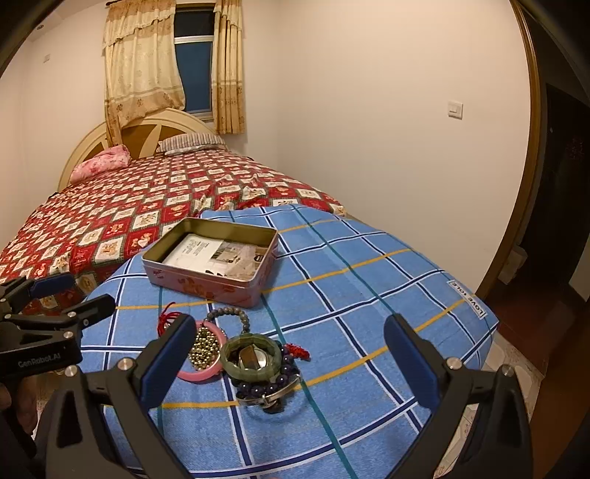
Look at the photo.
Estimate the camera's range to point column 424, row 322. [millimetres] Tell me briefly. Roughly 255 millimetres.
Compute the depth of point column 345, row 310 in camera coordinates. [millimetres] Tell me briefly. I'd estimate 293 millimetres.
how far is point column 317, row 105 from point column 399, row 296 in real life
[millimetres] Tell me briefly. Roughly 1894 millimetres in a straight line.
